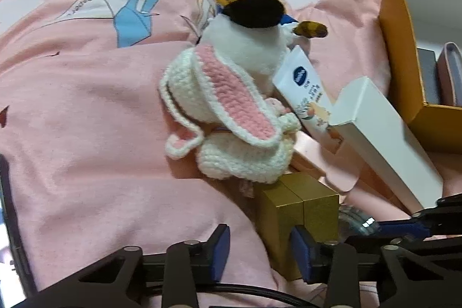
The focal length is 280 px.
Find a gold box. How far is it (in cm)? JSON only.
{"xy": [297, 215], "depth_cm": 16.2}
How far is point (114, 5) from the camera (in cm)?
18.7
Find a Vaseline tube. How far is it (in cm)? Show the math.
Position in the image: (309, 93)
Opposite edges: (283, 61), (340, 143)
Apparent size = sqrt((340 - 283)^2 + (143 - 61)^2) = 100 px
Physical size: about 8.7 cm
Depth = focal length * physical size / apparent size = 280 * 8.7 / 100 = 24.4 cm
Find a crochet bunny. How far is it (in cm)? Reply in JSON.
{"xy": [224, 112], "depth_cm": 15.4}
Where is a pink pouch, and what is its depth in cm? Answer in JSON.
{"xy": [454, 75], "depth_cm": 20.4}
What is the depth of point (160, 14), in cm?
21.6
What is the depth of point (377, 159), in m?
0.205
